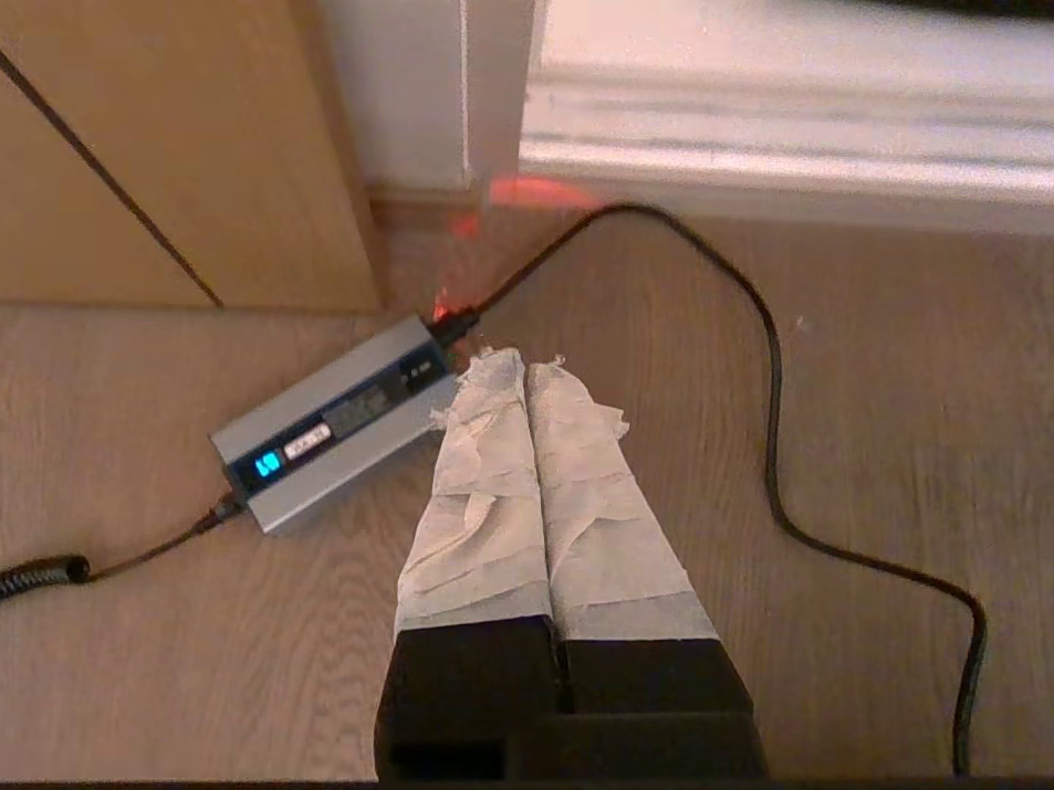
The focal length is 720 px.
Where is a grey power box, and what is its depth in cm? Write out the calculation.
Pixel: (327, 429)
Opposite edges: (235, 490), (447, 358)
Apparent size = sqrt((447 - 235)^2 + (490 - 358)^2) = 250 px
Actual size ≈ 22.2 cm
Distance from the camera = focal length * actual size / apparent size = 720 * 22.2 / 250 = 63.9 cm
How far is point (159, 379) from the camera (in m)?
0.711
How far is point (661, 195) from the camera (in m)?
0.716
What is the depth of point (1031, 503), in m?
0.664
